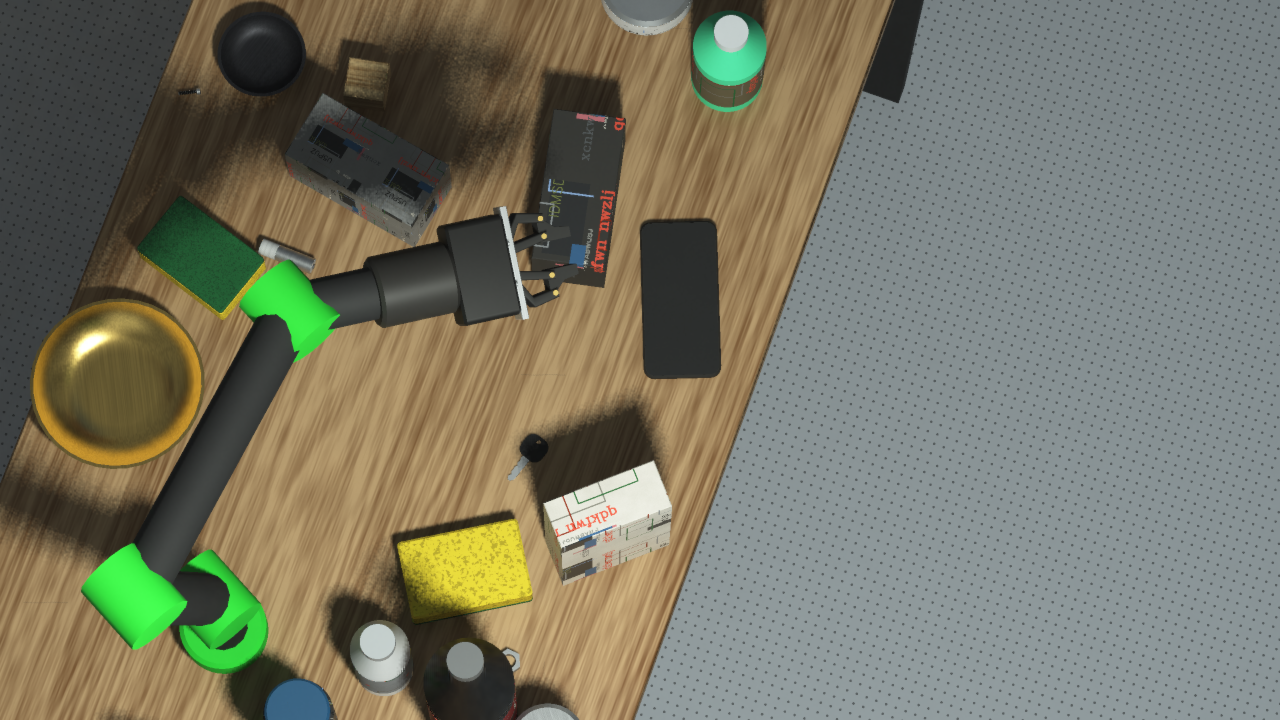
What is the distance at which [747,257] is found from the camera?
4.314 metres

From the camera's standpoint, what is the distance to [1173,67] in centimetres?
509.9

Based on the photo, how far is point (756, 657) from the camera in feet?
16.257

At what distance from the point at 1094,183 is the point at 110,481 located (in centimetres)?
127.4

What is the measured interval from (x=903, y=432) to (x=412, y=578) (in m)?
0.932

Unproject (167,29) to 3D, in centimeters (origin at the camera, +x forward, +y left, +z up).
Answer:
(509.8, 49.7, 34.8)

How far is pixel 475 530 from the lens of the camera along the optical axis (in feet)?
13.854

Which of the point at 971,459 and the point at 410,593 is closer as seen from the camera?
the point at 410,593

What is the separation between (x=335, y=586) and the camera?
424.5 centimetres

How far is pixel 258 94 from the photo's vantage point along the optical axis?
432.4cm

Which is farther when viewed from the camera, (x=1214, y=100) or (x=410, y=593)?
(x=1214, y=100)

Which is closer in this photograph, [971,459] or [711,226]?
[711,226]

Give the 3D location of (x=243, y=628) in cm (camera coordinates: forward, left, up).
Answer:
(417.2, 34.2, -23.1)

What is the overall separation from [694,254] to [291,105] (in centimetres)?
38.7

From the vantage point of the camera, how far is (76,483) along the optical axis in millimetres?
4263

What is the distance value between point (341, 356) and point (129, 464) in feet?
0.696

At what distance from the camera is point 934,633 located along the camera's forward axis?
4.962 meters

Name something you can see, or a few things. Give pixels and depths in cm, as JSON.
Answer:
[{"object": "block", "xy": [367, 84], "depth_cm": 430.9}, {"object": "sponge", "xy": [465, 571], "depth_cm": 421.4}]
